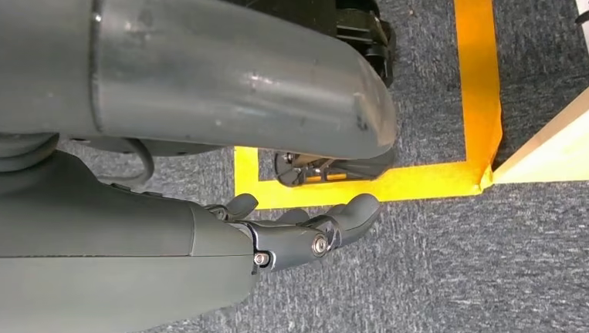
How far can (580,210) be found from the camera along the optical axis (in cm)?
54.0

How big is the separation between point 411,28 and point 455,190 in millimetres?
337

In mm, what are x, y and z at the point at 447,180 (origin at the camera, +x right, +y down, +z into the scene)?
(281, 27, 615)

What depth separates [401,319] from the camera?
606mm

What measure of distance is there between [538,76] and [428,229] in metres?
0.33

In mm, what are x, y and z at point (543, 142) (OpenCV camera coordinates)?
(221, -21, 297)

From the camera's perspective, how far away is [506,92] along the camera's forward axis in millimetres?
603

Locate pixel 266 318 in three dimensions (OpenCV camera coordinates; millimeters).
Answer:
(-59, 325, 696)

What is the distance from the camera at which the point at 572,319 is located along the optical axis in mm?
523

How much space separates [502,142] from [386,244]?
0.901 ft

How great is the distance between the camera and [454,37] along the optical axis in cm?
64.9

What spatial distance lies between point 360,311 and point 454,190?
289mm

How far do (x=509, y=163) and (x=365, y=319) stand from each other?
38.2 cm

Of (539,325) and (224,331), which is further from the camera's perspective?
(224,331)

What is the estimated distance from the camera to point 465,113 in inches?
24.46

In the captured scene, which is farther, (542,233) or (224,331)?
(224,331)

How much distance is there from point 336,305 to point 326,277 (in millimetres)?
56

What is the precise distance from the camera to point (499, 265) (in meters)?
0.57

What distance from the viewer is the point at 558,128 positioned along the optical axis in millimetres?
261

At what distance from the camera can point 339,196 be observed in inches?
26.96
